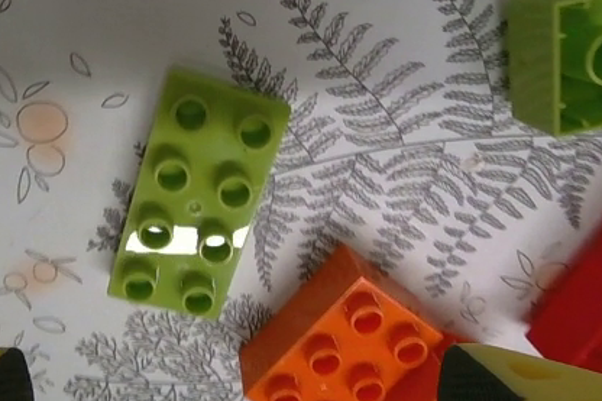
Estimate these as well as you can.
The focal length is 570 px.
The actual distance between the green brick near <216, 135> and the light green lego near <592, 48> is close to 8.7 cm.
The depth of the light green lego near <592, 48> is 12.5 cm.
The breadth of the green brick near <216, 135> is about 3.1 cm.
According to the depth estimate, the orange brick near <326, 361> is 15.0 cm from the camera.
